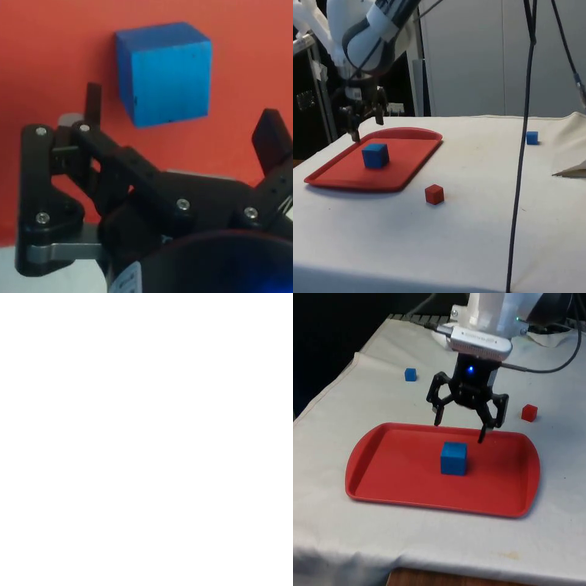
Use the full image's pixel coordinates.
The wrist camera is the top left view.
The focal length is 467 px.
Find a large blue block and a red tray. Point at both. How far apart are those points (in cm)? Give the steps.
Large blue block: pixel (163, 72), depth ~ 27.7 cm
Red tray: pixel (5, 45), depth ~ 29.9 cm
Difference across the image ~ 10.1 cm
Depth difference = 29.9 - 27.7 = 2.2 cm
Total distance = sqrt(difference across the image**2 + depth difference**2) = sqrt(10.1**2 + 2.2**2) = 10.3 cm
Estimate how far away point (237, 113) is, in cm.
36.3
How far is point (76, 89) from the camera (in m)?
0.33
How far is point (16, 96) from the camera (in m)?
0.32
